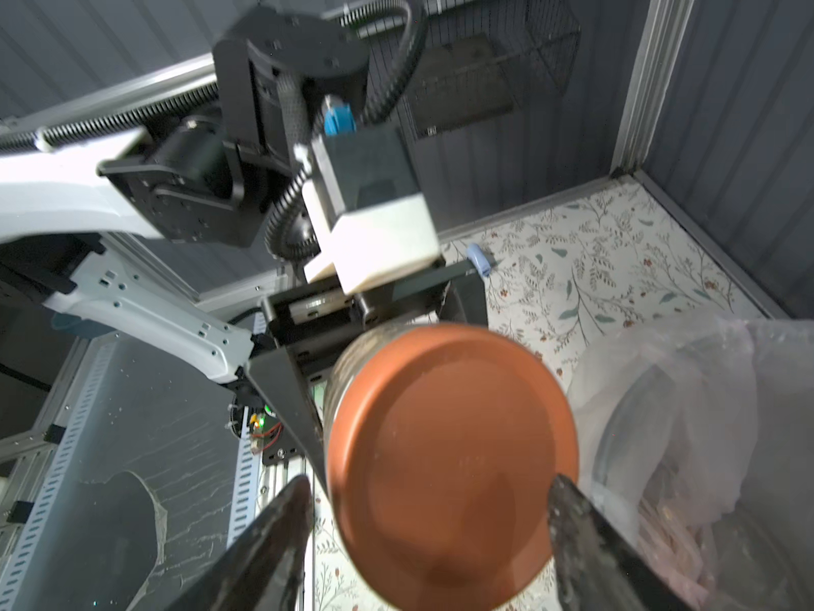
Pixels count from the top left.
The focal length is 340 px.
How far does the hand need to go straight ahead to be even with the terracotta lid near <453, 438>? about 0.9 cm
